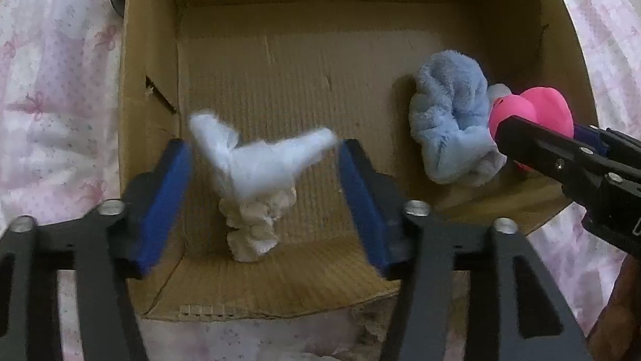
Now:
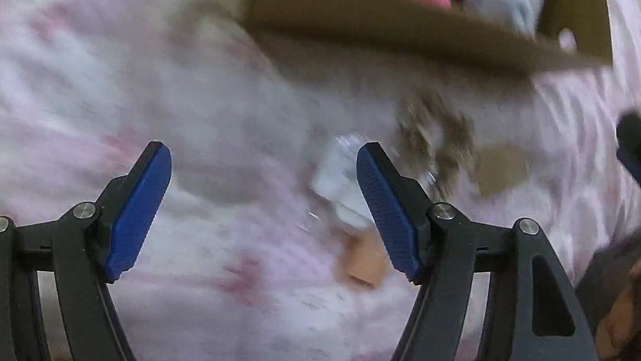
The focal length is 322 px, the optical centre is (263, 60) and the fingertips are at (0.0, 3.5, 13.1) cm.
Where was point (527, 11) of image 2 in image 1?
[495, 154]
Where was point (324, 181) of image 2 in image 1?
out of view
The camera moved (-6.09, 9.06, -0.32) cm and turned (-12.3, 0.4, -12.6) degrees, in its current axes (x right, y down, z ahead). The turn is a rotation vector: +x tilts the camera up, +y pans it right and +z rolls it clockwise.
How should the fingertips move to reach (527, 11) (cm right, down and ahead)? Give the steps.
In image 1: (495, 154)
Lens distortion: too large to triangulate
Depth by eye ≈ 17.4 cm
Right of the camera ≈ 19.2 cm
Down from the camera ≈ -3.6 cm
Offset = (right, down, depth) - fingertips = (19.2, -3.6, 17.4) - (0.0, 3.5, 13.1) = (19.2, -7.1, 4.3) cm
Between the fingers? no
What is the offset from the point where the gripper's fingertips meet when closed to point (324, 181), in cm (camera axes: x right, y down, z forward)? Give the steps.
In image 1: out of view, so can't triangulate
Depth by eye ≈ 16.1 cm
Right of the camera ≈ 3.2 cm
Down from the camera ≈ 6.5 cm
Offset = (right, down, depth) - fingertips = (3.2, 6.5, 16.1) - (0.0, 3.5, 13.1) = (3.2, 3.0, 3.0) cm
Between the fingers? no
